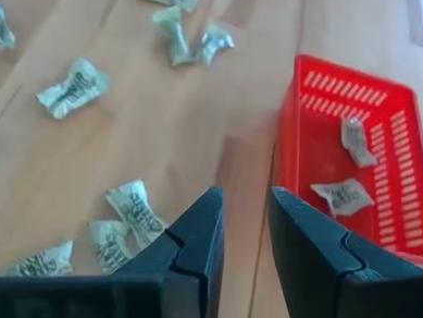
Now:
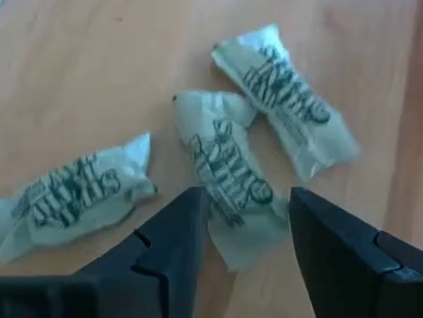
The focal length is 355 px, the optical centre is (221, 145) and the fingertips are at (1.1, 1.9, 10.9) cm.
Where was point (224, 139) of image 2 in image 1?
[112, 244]
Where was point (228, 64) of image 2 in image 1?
[114, 202]
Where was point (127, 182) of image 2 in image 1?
[60, 265]
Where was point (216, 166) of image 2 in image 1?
[108, 257]
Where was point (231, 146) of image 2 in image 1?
[115, 247]
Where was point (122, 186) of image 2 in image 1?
[57, 268]
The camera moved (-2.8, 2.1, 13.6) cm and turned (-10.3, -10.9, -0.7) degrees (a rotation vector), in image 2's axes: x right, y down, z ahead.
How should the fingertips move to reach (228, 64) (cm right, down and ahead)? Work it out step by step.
Same point in image 1: (114, 202)
Lens distortion: small
With the camera's turn undone = (114, 202) rotated by (10.3, 10.9, 0.7) degrees = (185, 136)
Disparity in y = 136 - 64 = 72 px
Pixels from centre = 136 - 145 = -9 px
Depth = (focal length × move down - pixels from centre × move ahead) / disparity = (355 × 2.1 - (-9) × 13.6) / 72 = (745.5 - (-122.4)) / 72 = 867.9 / 72 = 12.1 cm
Right of the camera = (x - centre x) × depth / focal length = (228 - 221) × 12.1 / 355 = 0.2 cm
Down from the camera = (y - centre y) × depth / focal length = (64 - 145) × 12.1 / 355 = -2.8 cm
From the fingertips = (right, down, depth) - fingertips = (0.2, -2.8, 12.1) - (1.1, 1.9, 10.9) = (-0.9, -4.7, 1.2) cm
Is that point where the fingertips would close? no
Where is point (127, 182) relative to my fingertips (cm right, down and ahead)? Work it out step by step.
Same point in image 1: (60, 265)
Lens distortion: small, but the parallax is too slight for a reliable depth
Depth by eye ≈ 10.3 cm
Right of the camera = (x - centre x) × depth / focal length = (127 - 221) × 10.3 / 355 = -2.7 cm
Down from the camera = (y - centre y) × depth / focal length = (182 - 145) × 10.3 / 355 = 1.1 cm
From the fingertips = (right, down, depth) - fingertips = (-2.7, 1.1, 10.3) - (1.1, 1.9, 10.9) = (-3.8, -0.8, -0.6) cm
Is that point where the fingertips would close? maybe
